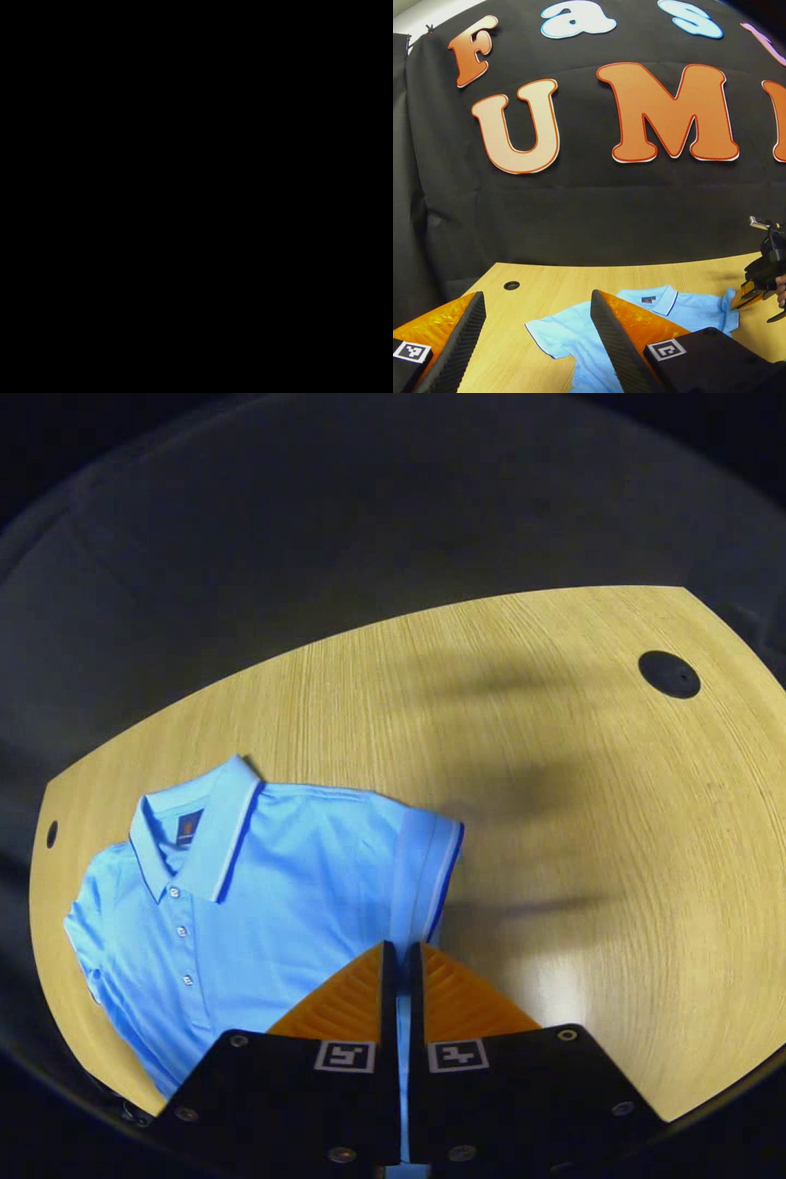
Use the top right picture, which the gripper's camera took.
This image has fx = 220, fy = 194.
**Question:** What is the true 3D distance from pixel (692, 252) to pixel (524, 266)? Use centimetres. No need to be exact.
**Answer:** About 58 centimetres, straight-line.

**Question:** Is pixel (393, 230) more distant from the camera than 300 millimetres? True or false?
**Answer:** True

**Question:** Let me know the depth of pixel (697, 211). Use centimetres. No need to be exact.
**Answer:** It's 55 centimetres away.

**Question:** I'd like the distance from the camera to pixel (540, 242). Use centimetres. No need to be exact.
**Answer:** The depth is 67 centimetres.

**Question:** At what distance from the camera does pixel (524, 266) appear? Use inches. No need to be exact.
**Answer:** 28 inches or so.

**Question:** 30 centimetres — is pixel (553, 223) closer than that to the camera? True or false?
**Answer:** False

